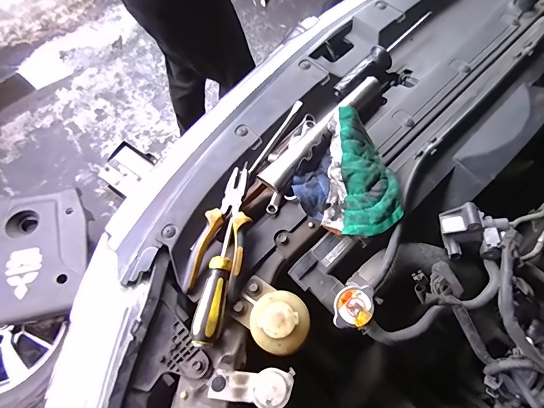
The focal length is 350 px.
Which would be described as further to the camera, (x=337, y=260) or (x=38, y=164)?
(x=38, y=164)

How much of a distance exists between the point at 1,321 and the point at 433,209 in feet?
4.441

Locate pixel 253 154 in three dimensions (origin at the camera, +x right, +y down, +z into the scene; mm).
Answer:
(-26, -74, 533)

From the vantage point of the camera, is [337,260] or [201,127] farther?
[201,127]

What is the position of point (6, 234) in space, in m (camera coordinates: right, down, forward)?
(-0.912, 0.105, 1.326)

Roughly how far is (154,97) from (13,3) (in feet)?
3.503

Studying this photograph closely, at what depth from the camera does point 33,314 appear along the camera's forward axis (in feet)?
3.986

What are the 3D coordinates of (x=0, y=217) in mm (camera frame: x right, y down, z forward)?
(-947, 48, 1349)

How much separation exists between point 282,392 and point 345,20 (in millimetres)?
611

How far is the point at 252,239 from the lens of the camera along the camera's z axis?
0.485m

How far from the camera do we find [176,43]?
106.9cm

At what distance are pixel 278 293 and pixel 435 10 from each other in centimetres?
58.9

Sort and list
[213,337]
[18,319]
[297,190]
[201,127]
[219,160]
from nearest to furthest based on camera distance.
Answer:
[213,337] < [297,190] < [219,160] < [201,127] < [18,319]

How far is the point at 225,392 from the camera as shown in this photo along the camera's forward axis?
40.4 cm

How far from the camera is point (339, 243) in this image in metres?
0.451

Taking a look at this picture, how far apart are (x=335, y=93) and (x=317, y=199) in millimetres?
215

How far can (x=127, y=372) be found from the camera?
0.414m

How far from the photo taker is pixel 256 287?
1.485 feet

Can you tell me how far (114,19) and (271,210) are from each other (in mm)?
2247

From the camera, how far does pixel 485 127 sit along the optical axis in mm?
488

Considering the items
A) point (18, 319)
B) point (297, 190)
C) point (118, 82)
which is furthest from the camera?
point (118, 82)

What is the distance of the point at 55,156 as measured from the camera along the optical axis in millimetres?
1799

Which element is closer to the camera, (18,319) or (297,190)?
(297,190)
